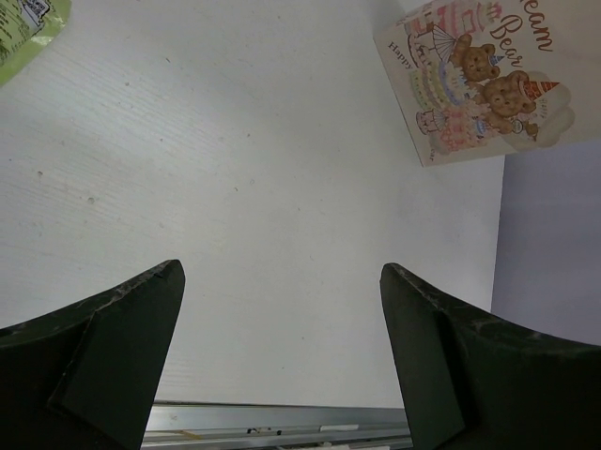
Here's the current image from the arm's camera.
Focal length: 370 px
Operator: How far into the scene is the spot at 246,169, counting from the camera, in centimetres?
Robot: About 35.1 centimetres
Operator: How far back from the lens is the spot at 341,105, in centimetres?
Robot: About 44.9 centimetres
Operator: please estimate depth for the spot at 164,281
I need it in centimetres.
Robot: About 13.1 centimetres
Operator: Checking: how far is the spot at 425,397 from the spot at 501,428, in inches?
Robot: About 1.3 inches
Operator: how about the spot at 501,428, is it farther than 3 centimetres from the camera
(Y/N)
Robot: Y
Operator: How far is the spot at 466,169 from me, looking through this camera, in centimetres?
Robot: About 69.3 centimetres
